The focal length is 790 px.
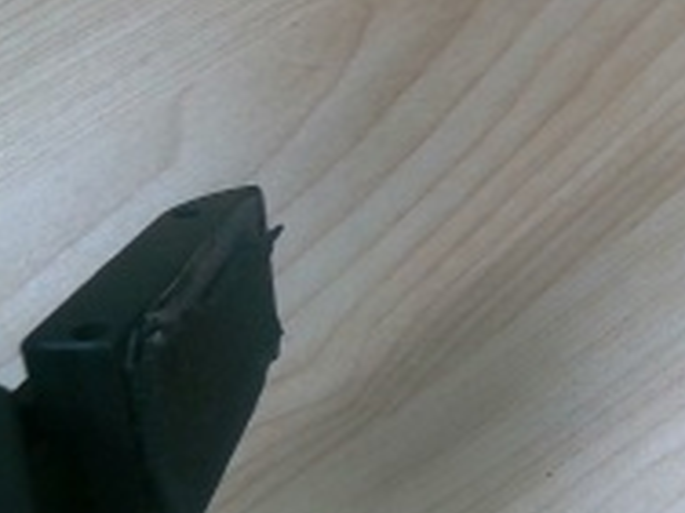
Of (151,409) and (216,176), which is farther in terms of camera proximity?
(216,176)

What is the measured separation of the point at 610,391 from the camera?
16.3 cm

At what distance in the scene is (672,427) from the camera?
0.16 metres

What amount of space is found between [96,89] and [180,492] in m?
0.13

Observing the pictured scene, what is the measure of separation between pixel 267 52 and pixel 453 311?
0.07 metres

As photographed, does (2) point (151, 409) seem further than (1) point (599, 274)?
No

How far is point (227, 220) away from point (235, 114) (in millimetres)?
90

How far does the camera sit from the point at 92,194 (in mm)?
183

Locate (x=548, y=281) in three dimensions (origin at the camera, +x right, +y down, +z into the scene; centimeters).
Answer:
(4.5, 0.6, 16.9)

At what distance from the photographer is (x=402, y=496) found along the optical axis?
16.3 cm

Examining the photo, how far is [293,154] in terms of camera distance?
181 millimetres

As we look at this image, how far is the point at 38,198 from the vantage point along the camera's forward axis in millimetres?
184

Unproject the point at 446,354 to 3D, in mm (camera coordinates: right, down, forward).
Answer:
(23, 21, 168)

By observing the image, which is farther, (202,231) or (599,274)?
(599,274)

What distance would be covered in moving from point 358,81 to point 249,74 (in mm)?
25

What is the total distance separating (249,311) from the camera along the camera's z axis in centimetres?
10.1

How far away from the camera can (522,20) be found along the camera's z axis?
0.18 meters

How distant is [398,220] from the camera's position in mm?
176

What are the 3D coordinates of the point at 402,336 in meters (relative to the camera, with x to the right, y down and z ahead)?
(0.013, 0.017, 0.170)

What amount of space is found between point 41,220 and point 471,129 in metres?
0.09

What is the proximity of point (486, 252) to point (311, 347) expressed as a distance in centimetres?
4.3
